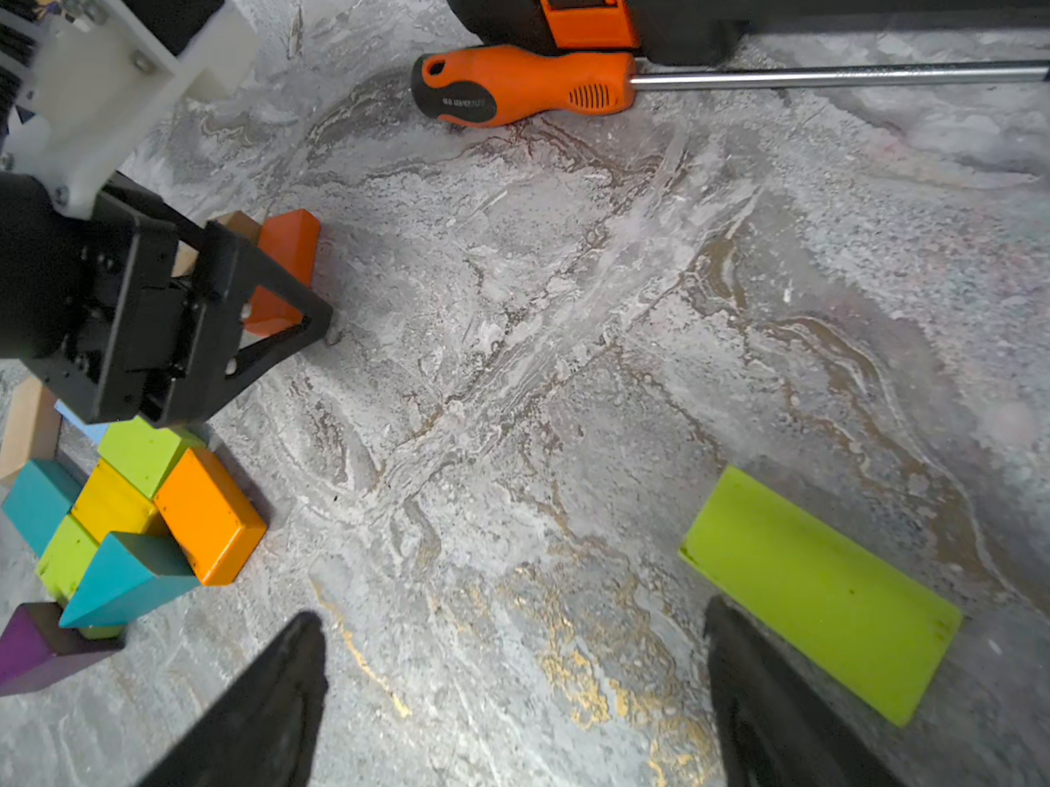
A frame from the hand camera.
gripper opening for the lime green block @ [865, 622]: 29 mm
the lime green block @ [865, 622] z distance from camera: 132 mm
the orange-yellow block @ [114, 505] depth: 262 mm
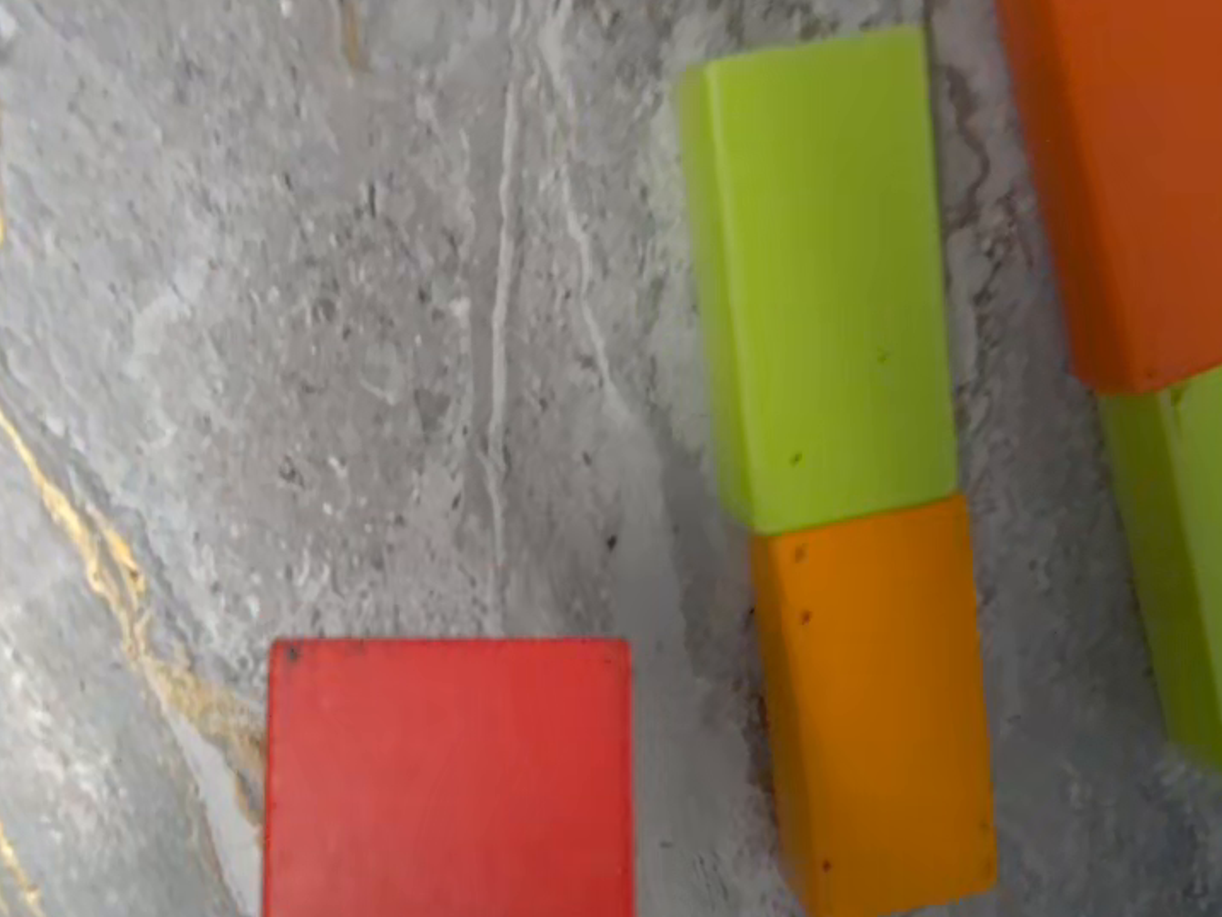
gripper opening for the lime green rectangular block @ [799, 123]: 33 mm
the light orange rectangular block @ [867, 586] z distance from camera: 162 mm
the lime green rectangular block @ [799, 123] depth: 151 mm
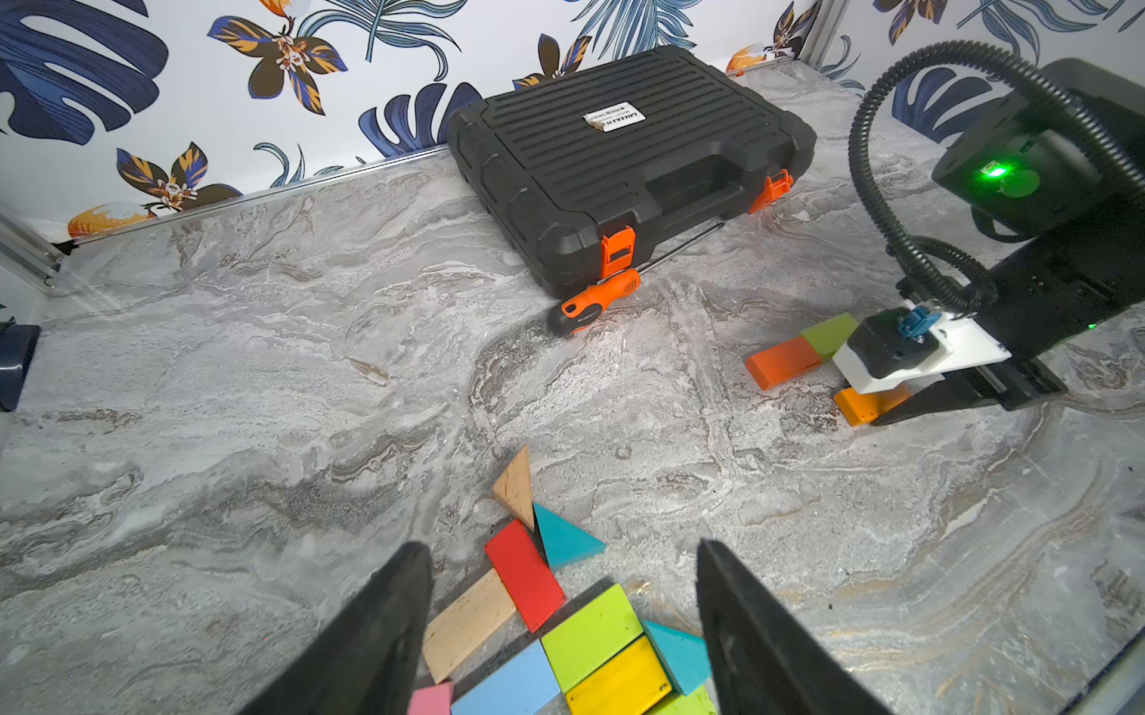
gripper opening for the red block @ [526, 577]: 30 mm
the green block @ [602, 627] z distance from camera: 258 mm
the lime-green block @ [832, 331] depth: 378 mm
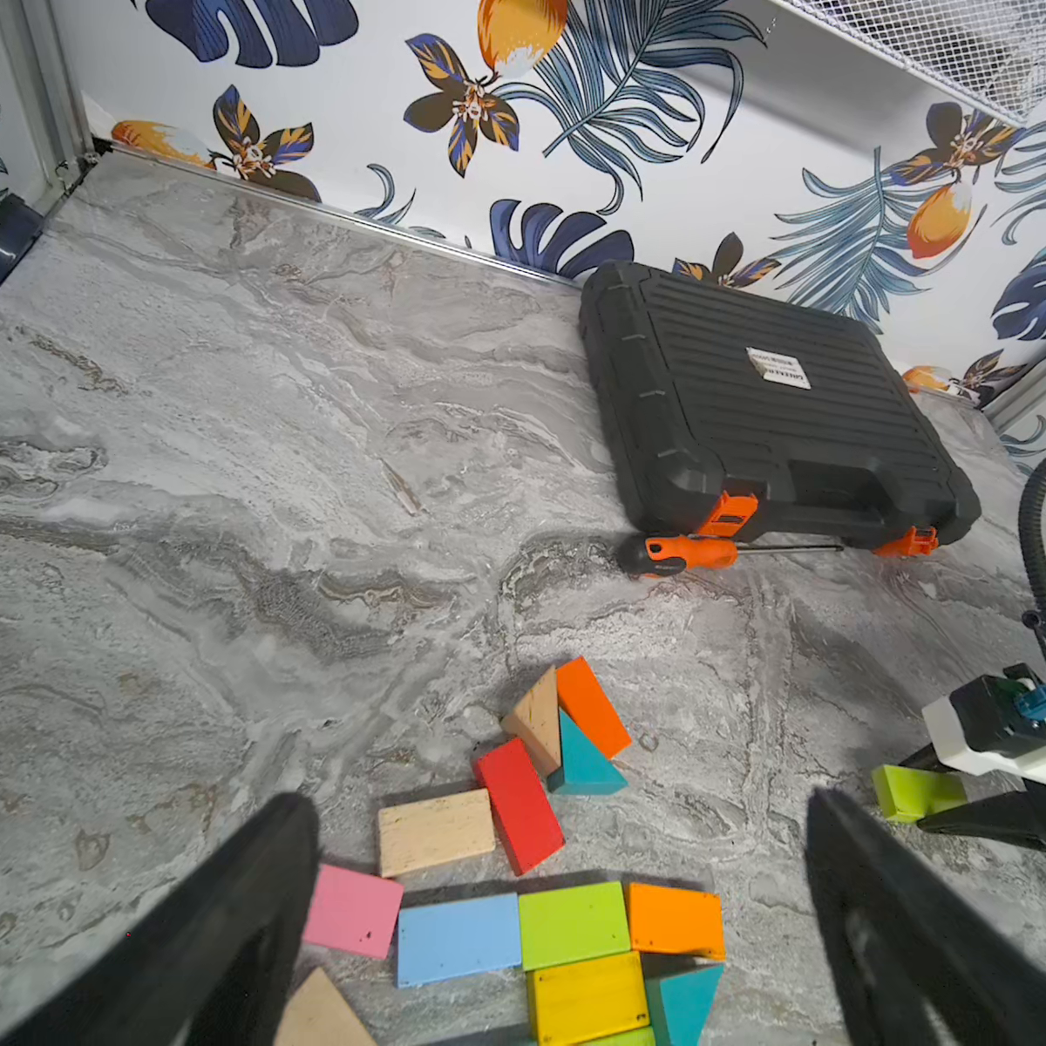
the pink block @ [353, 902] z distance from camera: 279 mm
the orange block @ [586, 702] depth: 376 mm
